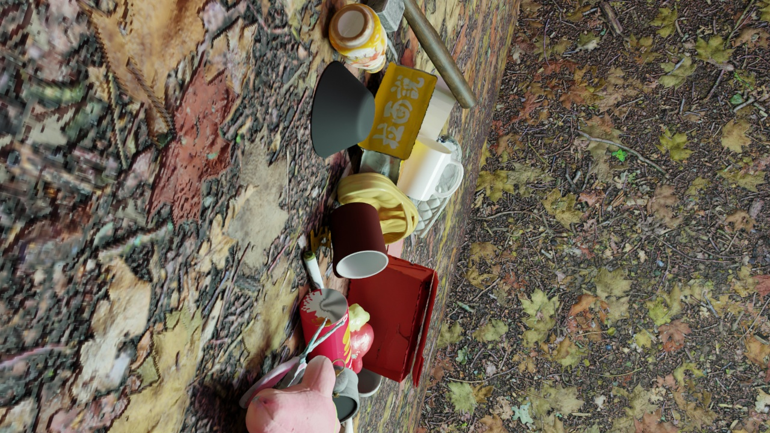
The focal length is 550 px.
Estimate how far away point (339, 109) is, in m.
0.682
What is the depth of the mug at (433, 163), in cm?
94.6
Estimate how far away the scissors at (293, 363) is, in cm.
70.5
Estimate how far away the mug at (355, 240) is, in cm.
78.8
